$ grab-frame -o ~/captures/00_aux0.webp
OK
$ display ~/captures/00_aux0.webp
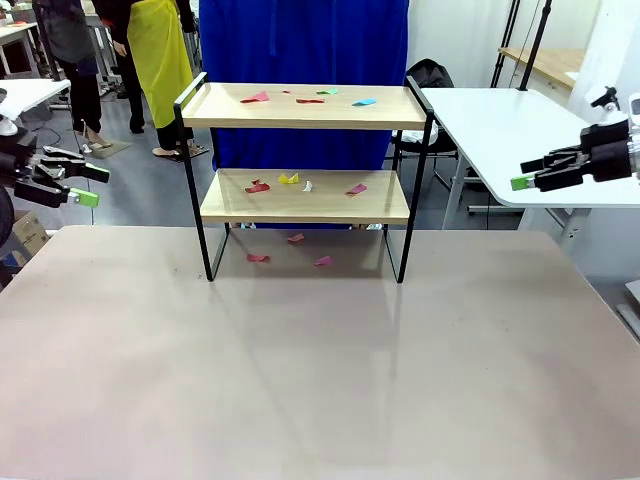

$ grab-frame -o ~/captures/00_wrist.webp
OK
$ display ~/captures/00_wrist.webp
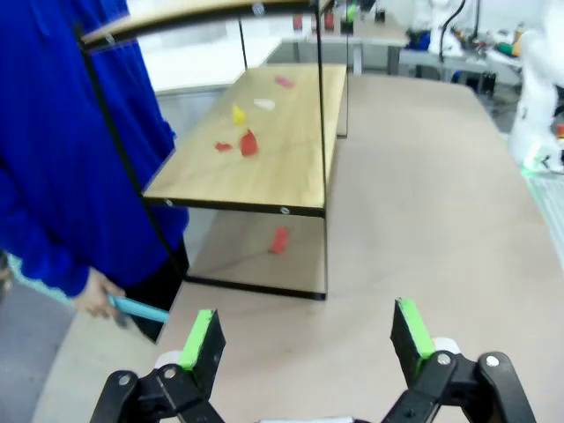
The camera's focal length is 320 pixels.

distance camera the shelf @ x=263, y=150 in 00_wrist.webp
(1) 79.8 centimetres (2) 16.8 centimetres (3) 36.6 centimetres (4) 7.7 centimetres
3
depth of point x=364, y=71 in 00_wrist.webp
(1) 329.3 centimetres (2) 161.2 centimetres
1
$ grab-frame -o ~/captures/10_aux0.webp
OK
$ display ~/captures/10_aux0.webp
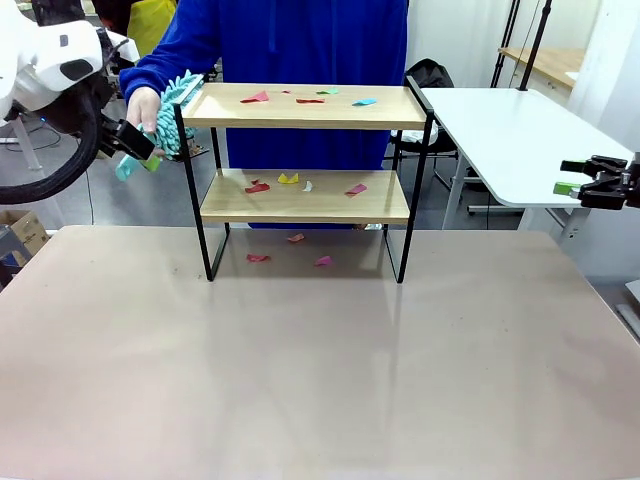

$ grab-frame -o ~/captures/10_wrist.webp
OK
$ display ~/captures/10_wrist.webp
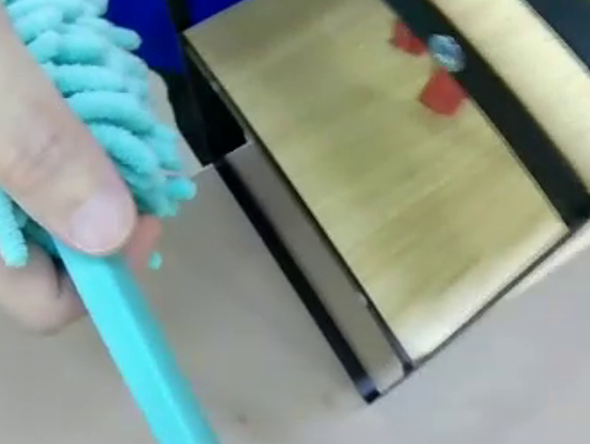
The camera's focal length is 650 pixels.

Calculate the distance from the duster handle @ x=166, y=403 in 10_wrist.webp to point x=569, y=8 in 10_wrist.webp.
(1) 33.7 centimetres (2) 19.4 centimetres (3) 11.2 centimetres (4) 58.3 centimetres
3
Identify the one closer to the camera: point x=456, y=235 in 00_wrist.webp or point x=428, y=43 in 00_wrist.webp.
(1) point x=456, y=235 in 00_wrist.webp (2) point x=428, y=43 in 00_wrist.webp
1
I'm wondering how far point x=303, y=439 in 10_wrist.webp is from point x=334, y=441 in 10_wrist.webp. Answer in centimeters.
2.0 centimetres
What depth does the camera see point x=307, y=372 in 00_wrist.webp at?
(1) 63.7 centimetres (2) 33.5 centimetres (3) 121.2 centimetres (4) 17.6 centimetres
2
